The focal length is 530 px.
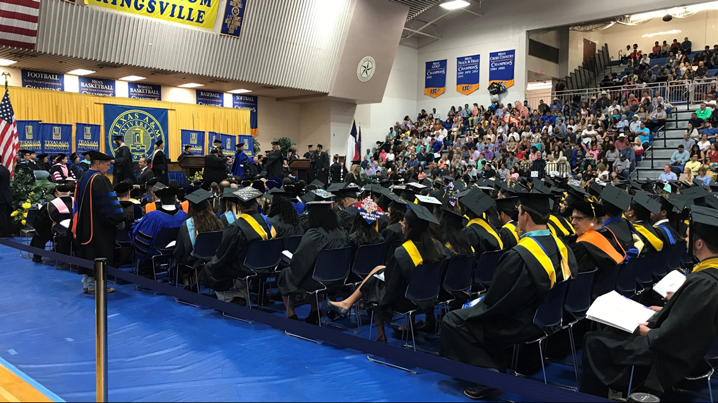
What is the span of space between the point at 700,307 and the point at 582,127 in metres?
17.8

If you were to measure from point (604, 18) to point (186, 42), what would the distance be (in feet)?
57.4

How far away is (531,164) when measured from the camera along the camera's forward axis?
711 inches

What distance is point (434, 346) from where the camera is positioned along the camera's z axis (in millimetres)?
5020

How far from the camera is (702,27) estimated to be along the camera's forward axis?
25.5m

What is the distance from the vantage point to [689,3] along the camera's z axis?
20969 millimetres

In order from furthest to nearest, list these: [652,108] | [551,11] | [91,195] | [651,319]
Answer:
[551,11] > [652,108] > [91,195] > [651,319]

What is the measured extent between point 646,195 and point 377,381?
4125 millimetres

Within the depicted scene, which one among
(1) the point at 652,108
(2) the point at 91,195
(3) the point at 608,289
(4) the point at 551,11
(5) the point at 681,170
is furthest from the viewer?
(4) the point at 551,11

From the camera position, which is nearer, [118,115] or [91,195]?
[91,195]

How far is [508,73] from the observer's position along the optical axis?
998 inches

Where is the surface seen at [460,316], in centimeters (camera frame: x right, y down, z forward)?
(74, 84, 386)

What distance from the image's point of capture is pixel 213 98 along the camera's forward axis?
21.5m

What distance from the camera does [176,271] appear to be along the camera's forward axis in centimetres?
708

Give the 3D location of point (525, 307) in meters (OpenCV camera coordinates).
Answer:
(1.18, 0.75, 3.77)

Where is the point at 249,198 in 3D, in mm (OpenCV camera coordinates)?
(-1226, -28, 5961)

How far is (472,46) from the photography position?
26688 millimetres

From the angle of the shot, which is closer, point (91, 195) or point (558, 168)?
point (91, 195)

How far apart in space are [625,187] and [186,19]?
44.5ft

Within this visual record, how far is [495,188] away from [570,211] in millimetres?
1510

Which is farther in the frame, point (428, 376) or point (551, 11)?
point (551, 11)

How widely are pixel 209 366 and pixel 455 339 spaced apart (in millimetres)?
1941

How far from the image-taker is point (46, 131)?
53.3 feet
